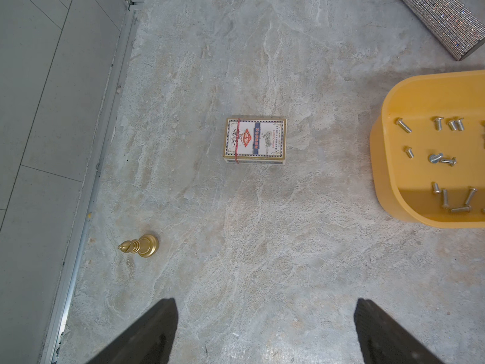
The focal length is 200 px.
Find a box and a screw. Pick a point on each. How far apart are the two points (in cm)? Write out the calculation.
Box: pixel (255, 138), depth ≈ 28.3 cm
Screw: pixel (399, 122), depth ≈ 28.1 cm
Difference across the image ≈ 20.0 cm
Depth difference = 28.3 − 28.1 = 0.2 cm
Distance = √(difference across the image² + depth difference²) = √(20.0² + 0.2²) = 20.0 cm
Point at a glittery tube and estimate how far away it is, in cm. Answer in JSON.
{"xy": [449, 19], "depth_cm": 27.9}
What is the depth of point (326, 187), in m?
0.281
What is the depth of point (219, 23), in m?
0.348
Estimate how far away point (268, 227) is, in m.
0.277
